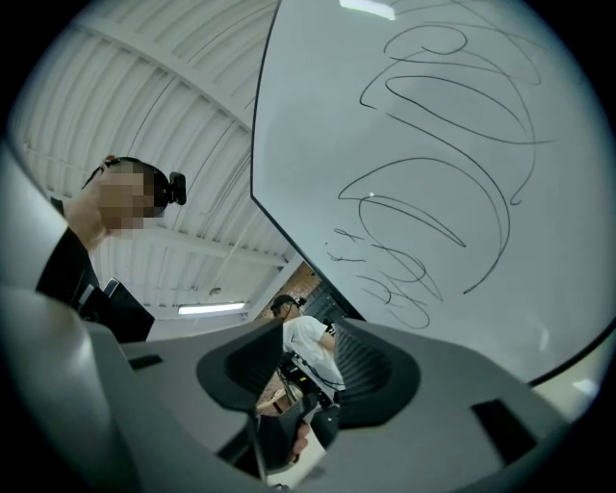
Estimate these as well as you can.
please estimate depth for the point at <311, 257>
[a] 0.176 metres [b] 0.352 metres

b

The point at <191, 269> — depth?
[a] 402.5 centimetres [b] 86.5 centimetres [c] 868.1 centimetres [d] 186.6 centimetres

d

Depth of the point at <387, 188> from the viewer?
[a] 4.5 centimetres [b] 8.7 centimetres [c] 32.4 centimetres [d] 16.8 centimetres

d

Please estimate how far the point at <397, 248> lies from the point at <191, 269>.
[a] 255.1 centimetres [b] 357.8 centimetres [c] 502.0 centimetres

a

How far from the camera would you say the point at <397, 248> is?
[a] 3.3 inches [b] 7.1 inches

b

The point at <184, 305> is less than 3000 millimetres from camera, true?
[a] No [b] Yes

b

